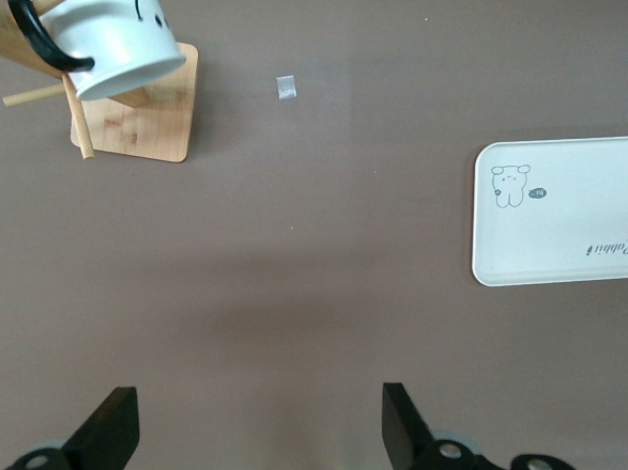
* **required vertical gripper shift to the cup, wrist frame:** up: 0.194 meters
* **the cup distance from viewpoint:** 0.294 meters
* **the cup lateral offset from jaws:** left: 0.119 meters
